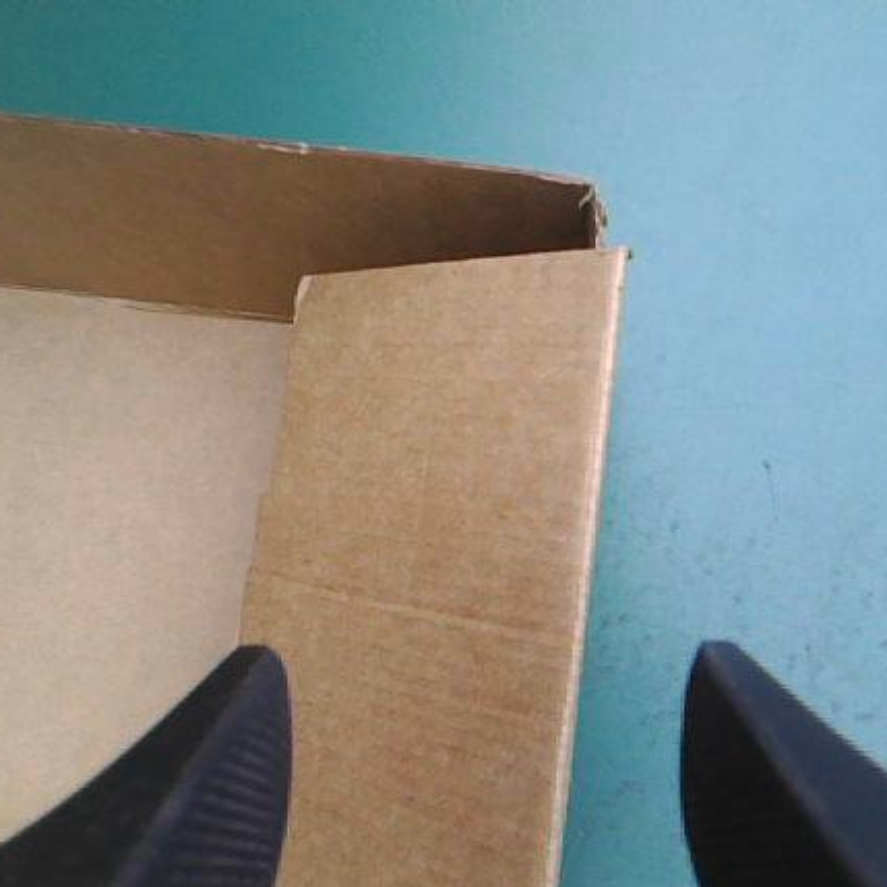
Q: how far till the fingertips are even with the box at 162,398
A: About 229 millimeters.
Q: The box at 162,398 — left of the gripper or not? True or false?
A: True.
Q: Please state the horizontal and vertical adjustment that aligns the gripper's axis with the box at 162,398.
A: Left: 105 millimeters and down: 34 millimeters.
